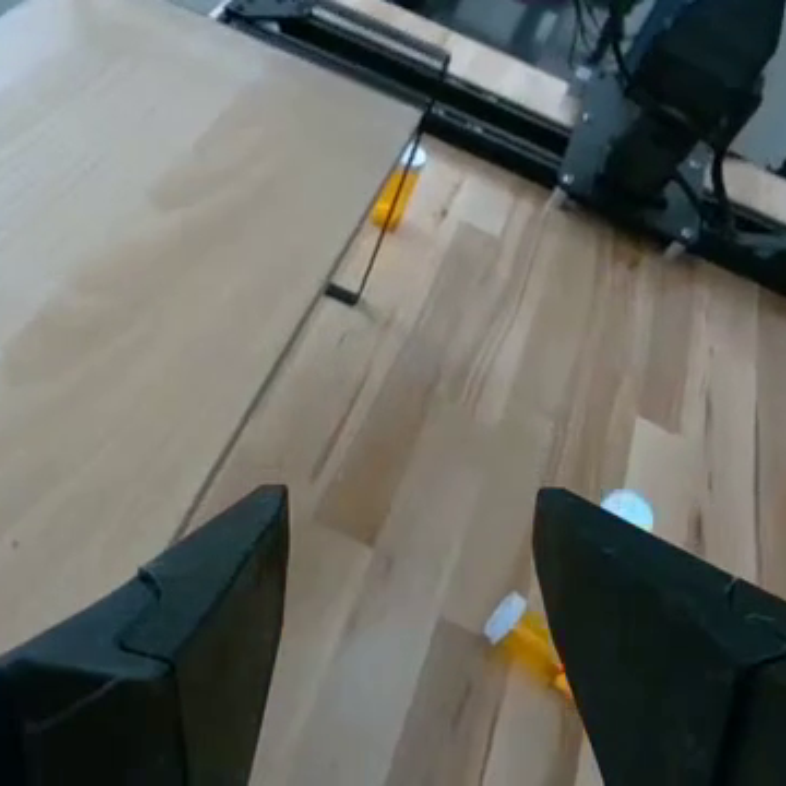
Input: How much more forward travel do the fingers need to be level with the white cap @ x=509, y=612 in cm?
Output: 20.7cm.
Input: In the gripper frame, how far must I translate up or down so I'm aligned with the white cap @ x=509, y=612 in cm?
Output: 17.2cm down.
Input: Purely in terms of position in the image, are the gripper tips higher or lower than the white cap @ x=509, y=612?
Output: Higher.
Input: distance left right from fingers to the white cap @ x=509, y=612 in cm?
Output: 6.6cm to the right.
